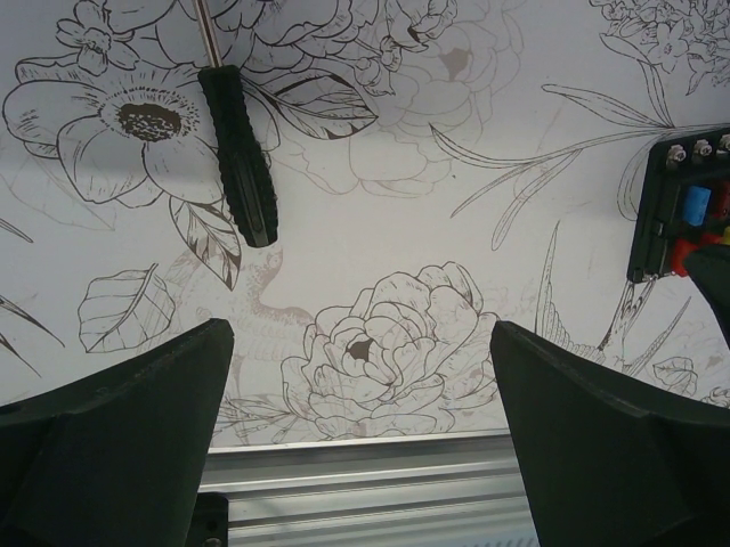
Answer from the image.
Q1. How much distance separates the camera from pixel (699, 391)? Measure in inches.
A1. Measured from the camera, pixel (699, 391) is 13.7 in away.

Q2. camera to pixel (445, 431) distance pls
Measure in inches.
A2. Along the camera's viewing axis, pixel (445, 431) is 12.0 in out.

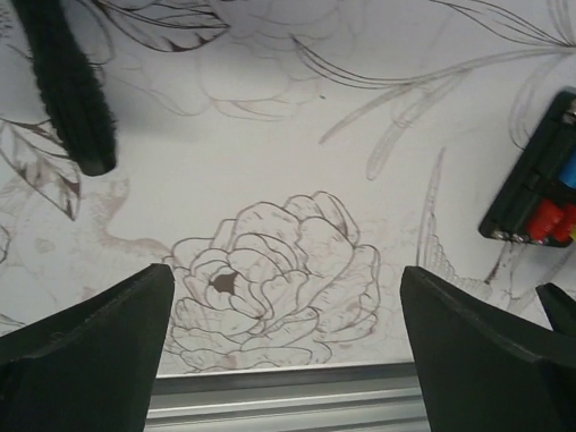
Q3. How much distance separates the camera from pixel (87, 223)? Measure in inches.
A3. Measured from the camera, pixel (87, 223) is 7.8 in away.

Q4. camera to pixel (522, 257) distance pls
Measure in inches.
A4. Along the camera's viewing axis, pixel (522, 257) is 10.8 in out.

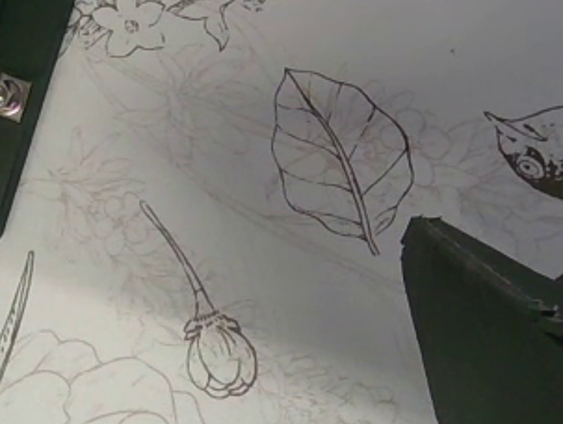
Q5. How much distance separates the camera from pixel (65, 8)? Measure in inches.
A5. Measured from the camera, pixel (65, 8) is 7.7 in away.

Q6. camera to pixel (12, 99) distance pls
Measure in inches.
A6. Along the camera's viewing axis, pixel (12, 99) is 7.8 in out.

